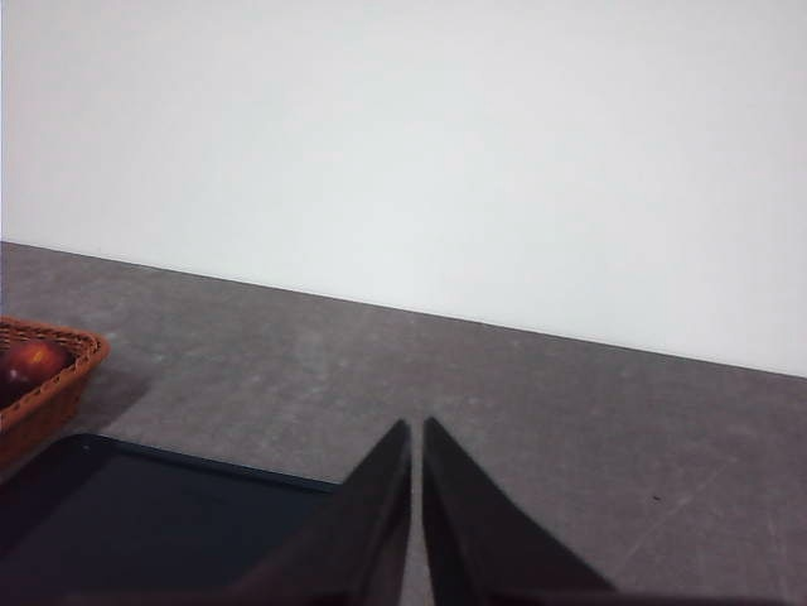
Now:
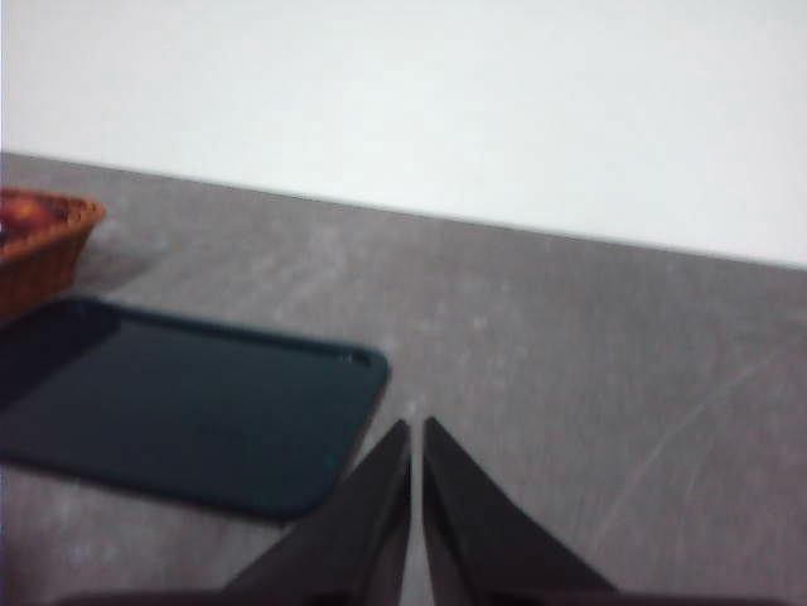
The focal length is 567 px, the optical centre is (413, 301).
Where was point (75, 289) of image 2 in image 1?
[79, 419]
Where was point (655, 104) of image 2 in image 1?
[611, 223]
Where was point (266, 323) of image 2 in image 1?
[254, 455]
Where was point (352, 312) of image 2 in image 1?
[332, 438]
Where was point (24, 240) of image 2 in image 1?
[37, 389]
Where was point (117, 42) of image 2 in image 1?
[117, 148]
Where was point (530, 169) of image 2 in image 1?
[500, 274]
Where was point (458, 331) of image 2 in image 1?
hidden
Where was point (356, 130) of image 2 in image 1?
[340, 234]
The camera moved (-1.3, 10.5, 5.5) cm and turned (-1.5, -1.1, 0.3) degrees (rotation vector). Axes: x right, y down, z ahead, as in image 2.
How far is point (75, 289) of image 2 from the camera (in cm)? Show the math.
In image 1: (79, 419)
Lens distortion: small
With the camera's turn undone = (79, 419) rotated by (1.5, 1.1, -0.3) degrees = (96, 404)
Parallax in y = 404 − 289 = 115 px
Pixels from centre = 404 − 301 = 103 px
Depth = (focal length × move down − pixels from centre × move ahead) / parallax = (567 × 10.5 − 103 × 5.5) / 115 = (5953.5 − 566.5) / 115 = 5387 / 115 = 46.8 cm
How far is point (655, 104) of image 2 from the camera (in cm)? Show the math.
In image 1: (611, 223)
Lens distortion: small
With the camera's turn undone = (611, 223) rotated by (1.5, 1.1, -0.3) degrees = (624, 206)
Parallax in y = 206 − 104 = 102 px
Pixels from centre = 206 − 301 = -95 px
Depth = (focal length × move down − pixels from centre × move ahead) / parallax = (567 × 10.5 − (-95) × 5.5) / 102 = (5953.5 − (-522.5)) / 102 = 6476 / 102 = 63.5 cm
